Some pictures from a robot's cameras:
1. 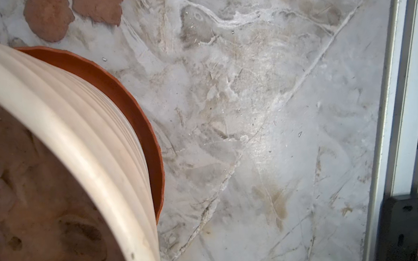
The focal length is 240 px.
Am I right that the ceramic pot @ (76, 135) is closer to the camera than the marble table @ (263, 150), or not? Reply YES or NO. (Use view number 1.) YES
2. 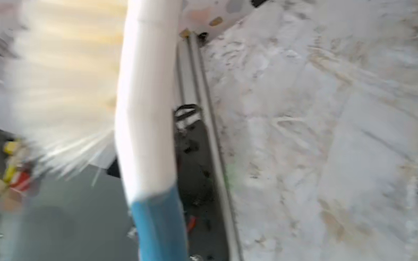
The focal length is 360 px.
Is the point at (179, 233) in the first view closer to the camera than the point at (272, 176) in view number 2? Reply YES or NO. YES
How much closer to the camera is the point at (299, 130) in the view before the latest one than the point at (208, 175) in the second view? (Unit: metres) 0.20 m
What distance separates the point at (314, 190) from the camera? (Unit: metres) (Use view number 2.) roughly 0.39 m
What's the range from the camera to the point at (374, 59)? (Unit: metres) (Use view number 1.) roughly 0.28 m
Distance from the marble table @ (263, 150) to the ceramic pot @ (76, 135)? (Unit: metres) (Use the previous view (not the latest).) roughly 0.22 m
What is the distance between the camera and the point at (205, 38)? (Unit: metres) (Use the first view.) roughly 0.23 m
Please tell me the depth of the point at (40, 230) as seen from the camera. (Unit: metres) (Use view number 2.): roughly 0.65 m
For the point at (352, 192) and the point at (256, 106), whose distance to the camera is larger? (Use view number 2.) the point at (256, 106)
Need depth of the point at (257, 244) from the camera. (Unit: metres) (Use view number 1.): roughly 0.28 m
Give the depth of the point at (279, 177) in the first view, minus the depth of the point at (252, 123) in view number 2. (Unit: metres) -0.21 m
